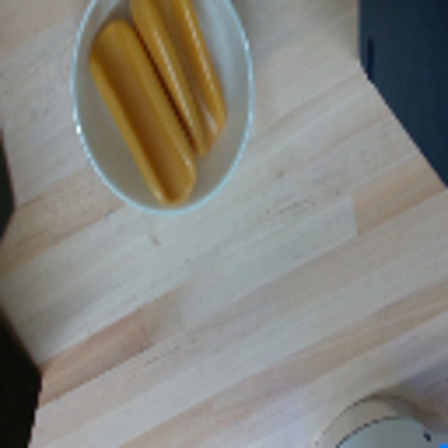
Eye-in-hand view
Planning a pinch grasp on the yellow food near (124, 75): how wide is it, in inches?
1.3
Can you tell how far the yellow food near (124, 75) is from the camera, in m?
0.272
